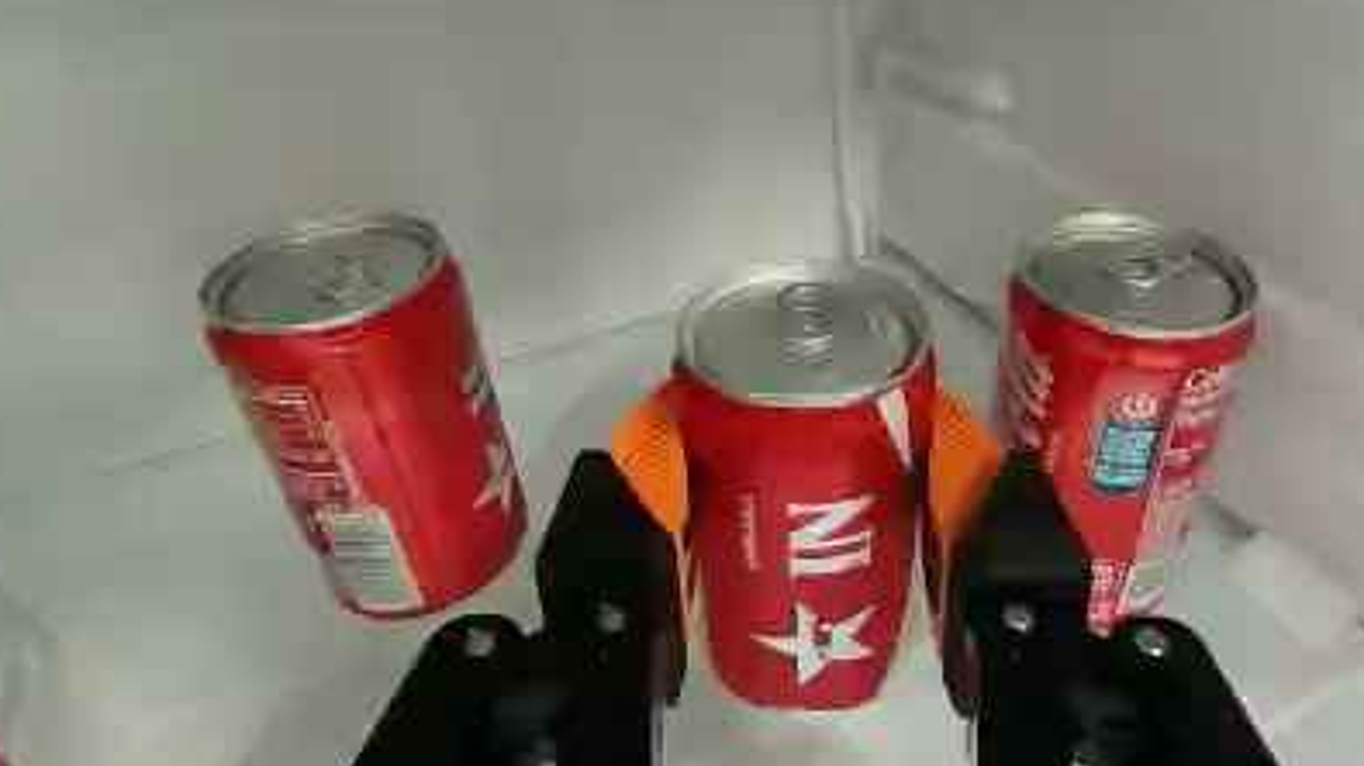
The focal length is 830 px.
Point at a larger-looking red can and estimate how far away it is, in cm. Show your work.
Position in the image: (1127, 308)
Edge pixels: (1000, 382), (1210, 451)
Size in pixels = √((1210 − 1000)² + (451 − 382)²) = 221 px
Real size ≈ 5.1 cm
Distance from the camera = focal length × real size ÷ size in pixels = 830 × 5.1 ÷ 221 = 19.2 cm
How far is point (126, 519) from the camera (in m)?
0.31
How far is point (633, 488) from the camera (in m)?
0.13
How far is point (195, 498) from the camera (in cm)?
32.0
